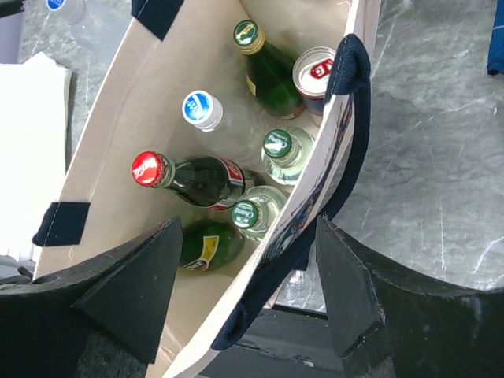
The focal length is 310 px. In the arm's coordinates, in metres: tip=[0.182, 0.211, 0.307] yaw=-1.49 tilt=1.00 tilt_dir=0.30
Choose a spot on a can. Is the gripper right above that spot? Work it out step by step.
Can: at (312, 68)
Spot straight below the gripper: (270, 223)
Error right in the picture ≈ 0.006 m
Error up in the picture ≈ 0.154 m
Picture right, in the arm's axes = (cos(yaw), sin(yaw)) = (cos(-1.49), sin(-1.49)) = (0.081, -0.997)
Picture up, in the arm's axes = (-sin(yaw), cos(yaw)) = (0.997, 0.081)
Move = error right * picture right + error up * picture up = 0.006 * (0.081, -0.997) + 0.154 * (0.997, 0.081) = (0.154, 0.006) m
Goal = tip + move = (0.182, 0.211) + (0.154, 0.006) = (0.336, 0.217) m
Distance to move = sqrt(0.154^2 + 0.006^2) = 0.154 m
Lined up (within 0.02 m)? 0.154 >= 0.02, so no
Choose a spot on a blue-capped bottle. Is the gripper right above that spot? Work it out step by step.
Blue-capped bottle: at (230, 129)
Spot straight below the gripper: (270, 223)
Error right in the picture ≈ -0.067 m
Error up in the picture ≈ 0.087 m
Picture right, in the arm's axes = (cos(yaw), sin(yaw)) = (cos(-1.49), sin(-1.49)) = (0.081, -0.997)
Picture up, in the arm's axes = (-sin(yaw), cos(yaw)) = (0.997, 0.081)
Move = error right * picture right + error up * picture up = -0.067 * (0.081, -0.997) + 0.087 * (0.997, 0.081) = (0.081, 0.074) m
Goal = tip + move = (0.182, 0.211) + (0.081, 0.074) = (0.263, 0.285) m
Distance to move = sqrt(0.081^2 + 0.074^2) = 0.110 m
Lined up (within 0.02 m)? 0.110 >= 0.02, so no
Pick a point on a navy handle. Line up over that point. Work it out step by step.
Navy handle: at (349, 79)
Spot straight below the gripper: (270, 223)
Error right in the picture ≈ 0.047 m
Error up in the picture ≈ 0.085 m
Picture right, in the arm's axes = (cos(yaw), sin(yaw)) = (cos(-1.49), sin(-1.49)) = (0.081, -0.997)
Picture up, in the arm's axes = (-sin(yaw), cos(yaw)) = (0.997, 0.081)
Move = error right * picture right + error up * picture up = 0.047 * (0.081, -0.997) + 0.085 * (0.997, 0.081) = (0.089, -0.040) m
Goal = tip + move = (0.182, 0.211) + (0.089, -0.040) = (0.271, 0.171) m
Distance to move = sqrt(0.089^2 + (-0.040)^2) = 0.098 m
Lined up to begin with (within 0.02 m)? 0.098 >= 0.02, so no
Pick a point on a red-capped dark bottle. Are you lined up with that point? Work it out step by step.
Red-capped dark bottle: at (207, 181)
Spot straight below the gripper: (270, 223)
Error right in the picture ≈ -0.088 m
Error up in the picture ≈ 0.037 m
Picture right, in the arm's axes = (cos(yaw), sin(yaw)) = (cos(-1.49), sin(-1.49)) = (0.081, -0.997)
Picture up, in the arm's axes = (-sin(yaw), cos(yaw)) = (0.997, 0.081)
Move = error right * picture right + error up * picture up = -0.088 * (0.081, -0.997) + 0.037 * (0.997, 0.081) = (0.030, 0.091) m
Goal = tip + move = (0.182, 0.211) + (0.030, 0.091) = (0.212, 0.302) m
Distance to move = sqrt(0.030^2 + 0.091^2) = 0.096 m
Lined up (within 0.02 m)? 0.096 >= 0.02, so no
